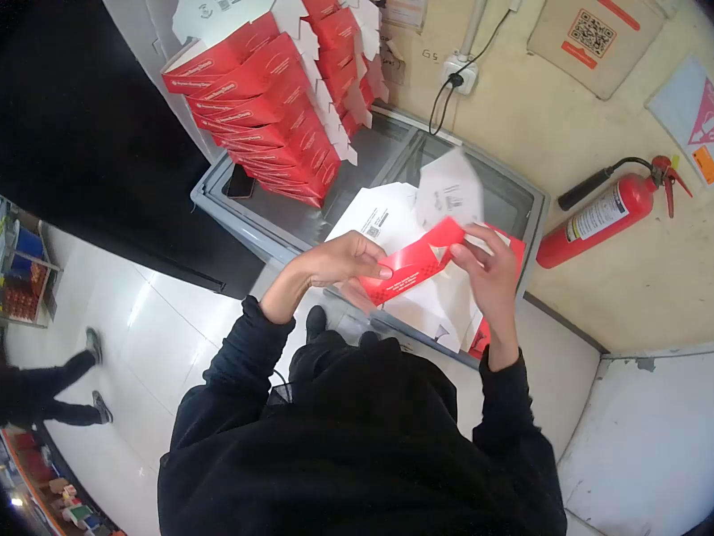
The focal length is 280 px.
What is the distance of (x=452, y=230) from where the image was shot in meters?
0.33

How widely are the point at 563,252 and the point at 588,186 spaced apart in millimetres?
263

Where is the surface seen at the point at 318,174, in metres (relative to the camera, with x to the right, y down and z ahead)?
(-0.084, -0.200, 0.567)

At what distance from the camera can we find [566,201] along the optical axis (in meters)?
0.60

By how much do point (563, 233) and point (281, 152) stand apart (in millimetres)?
826

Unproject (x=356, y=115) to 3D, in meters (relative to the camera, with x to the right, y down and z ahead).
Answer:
(-0.004, -0.379, 0.614)

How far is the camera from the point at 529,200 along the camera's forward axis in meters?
0.68

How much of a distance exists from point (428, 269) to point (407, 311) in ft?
0.66

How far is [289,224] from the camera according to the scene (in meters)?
1.34

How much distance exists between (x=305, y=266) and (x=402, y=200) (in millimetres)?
341

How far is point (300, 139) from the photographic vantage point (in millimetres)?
473

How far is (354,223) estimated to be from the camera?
0.59 m

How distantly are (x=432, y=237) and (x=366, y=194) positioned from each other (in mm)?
297

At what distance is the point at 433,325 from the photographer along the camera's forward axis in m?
0.52

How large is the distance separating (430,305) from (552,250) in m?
0.56

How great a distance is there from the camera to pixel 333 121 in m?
0.49

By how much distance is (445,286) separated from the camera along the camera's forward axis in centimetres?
54.6

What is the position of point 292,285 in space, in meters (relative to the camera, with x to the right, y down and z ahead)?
(-0.082, 0.022, 0.344)
